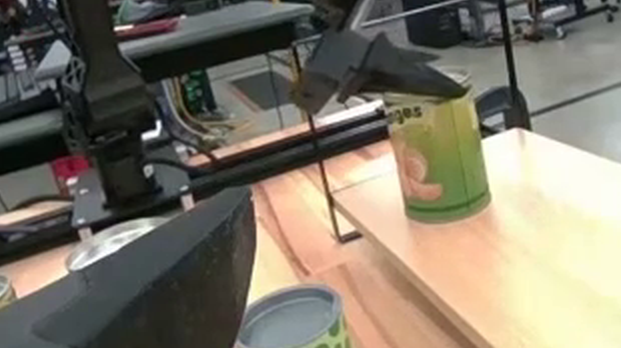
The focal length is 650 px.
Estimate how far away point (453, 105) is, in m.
0.460
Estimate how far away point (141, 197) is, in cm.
71.1
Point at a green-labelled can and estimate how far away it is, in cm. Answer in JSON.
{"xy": [433, 125], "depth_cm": 46.0}
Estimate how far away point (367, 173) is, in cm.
71.9
